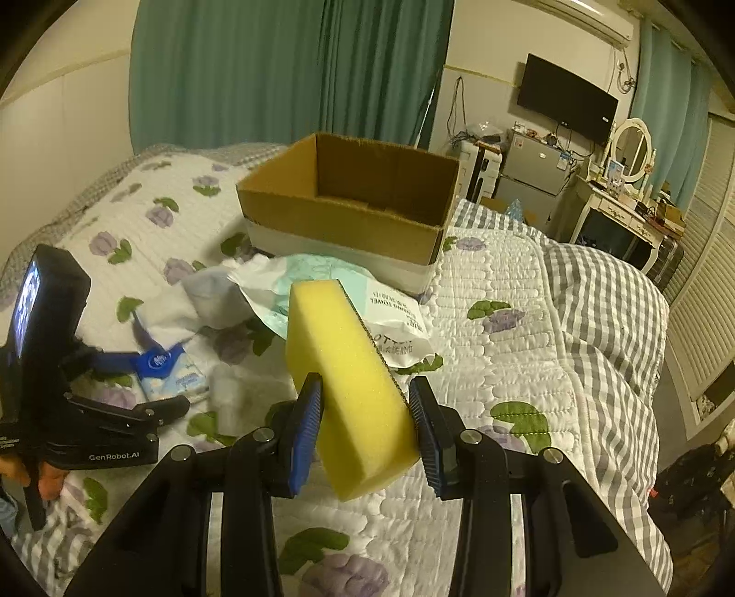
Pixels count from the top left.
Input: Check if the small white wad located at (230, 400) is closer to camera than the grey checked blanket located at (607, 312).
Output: yes
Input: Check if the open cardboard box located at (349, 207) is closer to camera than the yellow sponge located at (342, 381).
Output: no
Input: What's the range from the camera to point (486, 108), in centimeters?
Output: 148.9 cm or so.
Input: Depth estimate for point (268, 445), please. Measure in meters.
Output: Roughly 0.068 m.
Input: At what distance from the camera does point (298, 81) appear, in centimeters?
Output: Its depth is about 147.0 cm.
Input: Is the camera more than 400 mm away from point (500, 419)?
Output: no
